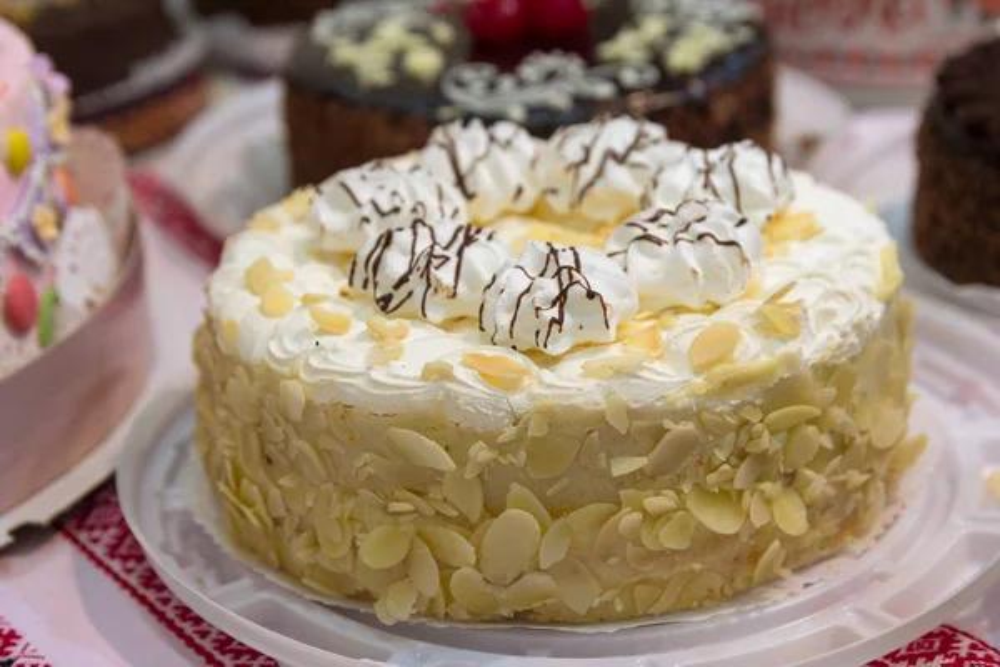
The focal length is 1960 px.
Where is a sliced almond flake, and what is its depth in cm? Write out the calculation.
Location: (509, 546)
Opposite edges: (492, 581), (527, 512)
Size in the image = √((527 - 492)² + (581 - 512)²) = 77 px
Actual size ≈ 2.3 cm
Depth = focal length · actual size / size in the image = 1960 · 2.3 / 77 = 58.5 cm
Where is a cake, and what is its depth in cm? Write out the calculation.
Location: (554, 377)
Opposite edges: (199, 397), (909, 357)
Size in the image = √((909 - 199)² + (397 - 357)²) = 711 px
Actual size ≈ 22.3 cm
Depth = focal length · actual size / size in the image = 1960 · 22.3 / 711 = 61.5 cm
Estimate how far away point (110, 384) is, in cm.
75.5
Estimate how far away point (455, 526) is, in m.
0.599
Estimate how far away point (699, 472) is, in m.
0.595
